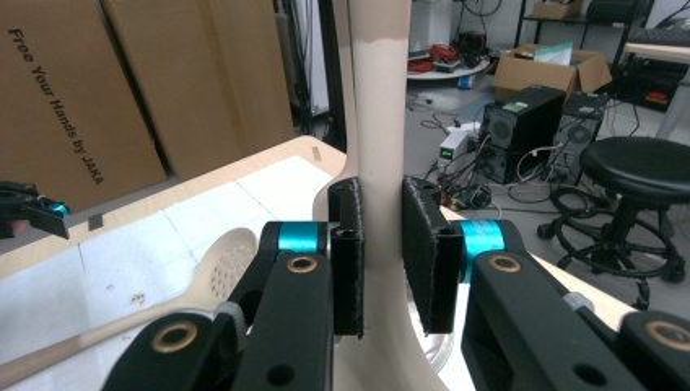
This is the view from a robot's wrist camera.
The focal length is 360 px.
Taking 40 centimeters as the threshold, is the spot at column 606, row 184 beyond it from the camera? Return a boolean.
true
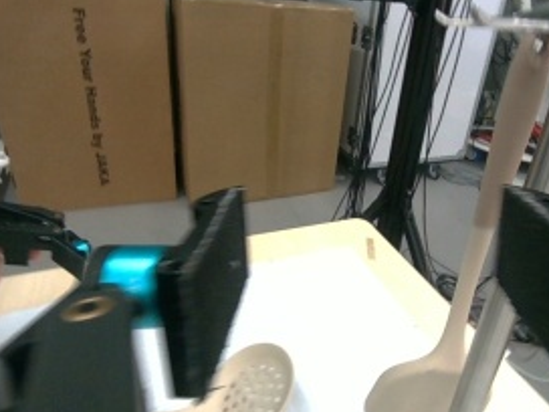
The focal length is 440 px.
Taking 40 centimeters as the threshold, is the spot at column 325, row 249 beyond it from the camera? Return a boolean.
true
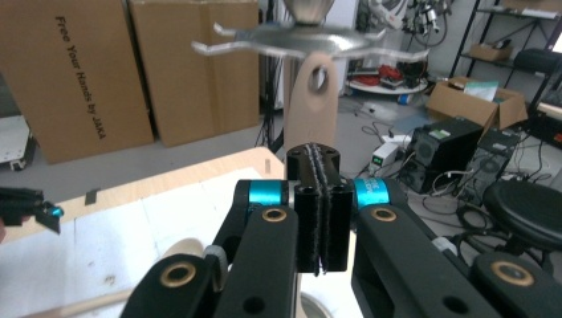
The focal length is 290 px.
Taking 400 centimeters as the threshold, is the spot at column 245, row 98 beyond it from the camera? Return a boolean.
false
